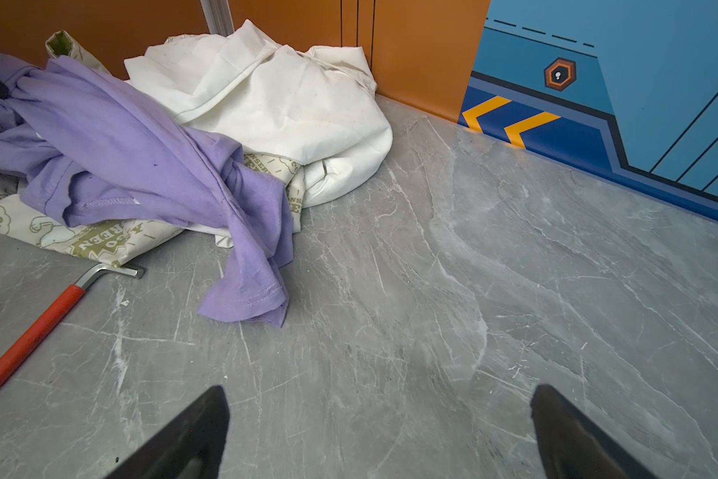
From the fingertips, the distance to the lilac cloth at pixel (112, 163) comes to 0.34 metres.
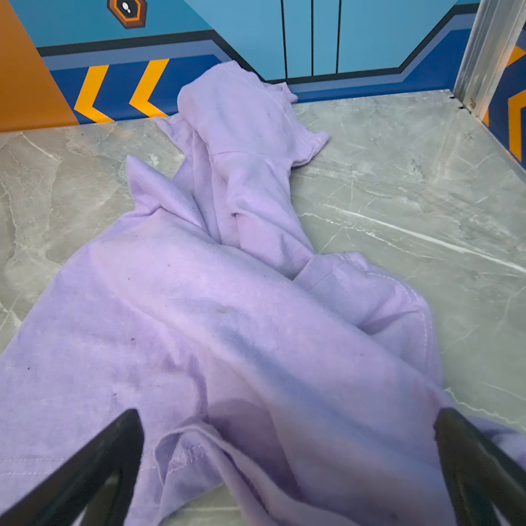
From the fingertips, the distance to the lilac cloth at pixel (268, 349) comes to 0.06 metres.
